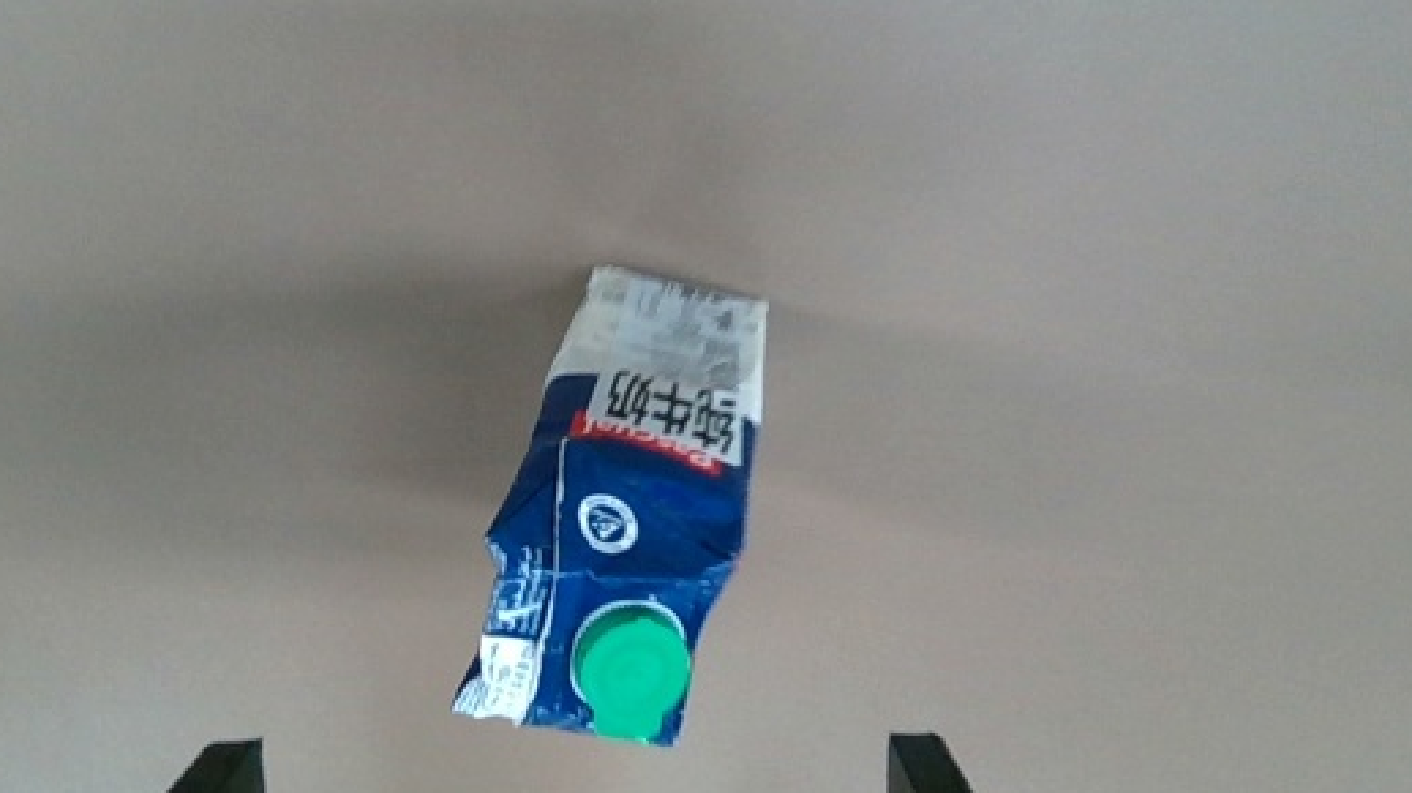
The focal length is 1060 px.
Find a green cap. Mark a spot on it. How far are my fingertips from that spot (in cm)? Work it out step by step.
Where the fingertips would meet: pixel (577, 753), depth ≈ 16.4 cm
Green cap: pixel (631, 652), depth ≈ 27.7 cm
Forward = object depth − fingertip depth = 27.7 − 16.4 = 11.3 cm
Right of the fingertips ≈ 0.7 cm
Down from the fingertips ≈ 1.5 cm
Total distance = √(forward² + right² + down²) = √(11.3² + 0.7² + 1.5²) = 11.4 cm
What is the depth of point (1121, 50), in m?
0.40
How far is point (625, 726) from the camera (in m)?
0.28
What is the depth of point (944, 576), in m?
0.50
